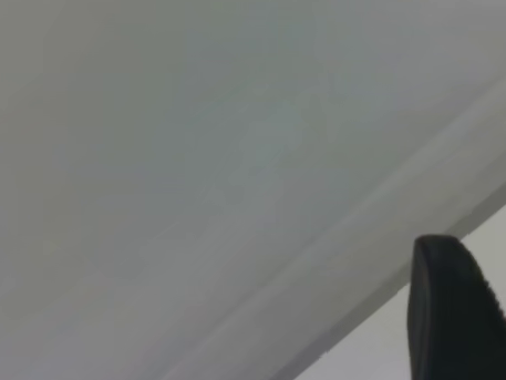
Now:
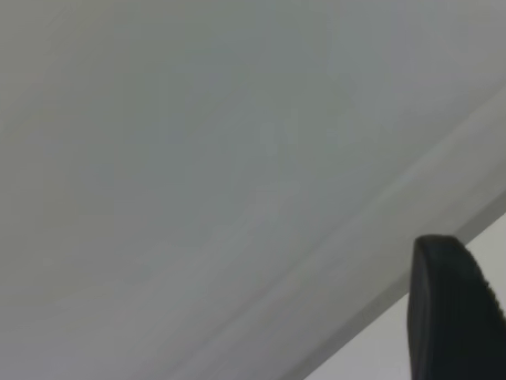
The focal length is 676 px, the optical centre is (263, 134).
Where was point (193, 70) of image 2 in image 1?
[188, 65]
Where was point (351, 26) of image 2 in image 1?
[347, 20]
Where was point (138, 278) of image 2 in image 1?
[134, 273]
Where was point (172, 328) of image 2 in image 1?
[167, 323]
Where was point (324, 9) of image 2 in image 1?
[320, 4]
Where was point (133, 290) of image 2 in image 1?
[128, 286]
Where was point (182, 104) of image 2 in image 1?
[177, 99]
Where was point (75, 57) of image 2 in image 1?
[70, 51]
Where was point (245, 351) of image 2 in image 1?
[240, 346]
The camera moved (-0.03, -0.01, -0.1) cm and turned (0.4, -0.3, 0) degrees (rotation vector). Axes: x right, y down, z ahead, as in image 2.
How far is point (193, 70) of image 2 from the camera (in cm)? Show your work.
Same point in image 1: (188, 65)
Lens distortion: small
With the camera's turn undone = (188, 65) rotated by (-0.4, 0.3, 0) degrees = (192, 70)
Shift in x = 192 - 193 = -1 px, too small to triangulate
Estimated depth ≈ 40.3 cm
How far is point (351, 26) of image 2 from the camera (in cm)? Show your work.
Same point in image 1: (347, 20)
Lens distortion: small
With the camera's turn undone = (347, 20) rotated by (-0.4, 0.3, 0) degrees = (350, 25)
Shift in x = 350 - 351 = -1 px, too small to triangulate
Estimated depth ≈ 44.7 cm
